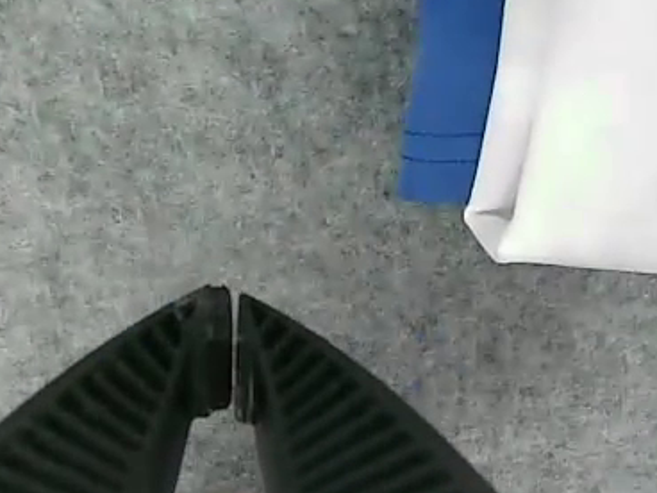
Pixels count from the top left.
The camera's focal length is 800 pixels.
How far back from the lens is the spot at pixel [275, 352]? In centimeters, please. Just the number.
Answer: 11.8
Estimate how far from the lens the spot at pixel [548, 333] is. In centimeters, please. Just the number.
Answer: 25.2
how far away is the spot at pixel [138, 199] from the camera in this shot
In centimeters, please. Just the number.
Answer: 22.8
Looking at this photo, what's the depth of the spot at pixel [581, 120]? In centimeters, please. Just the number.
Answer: 16.7
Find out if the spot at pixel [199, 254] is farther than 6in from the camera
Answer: yes
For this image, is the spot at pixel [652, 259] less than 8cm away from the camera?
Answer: no
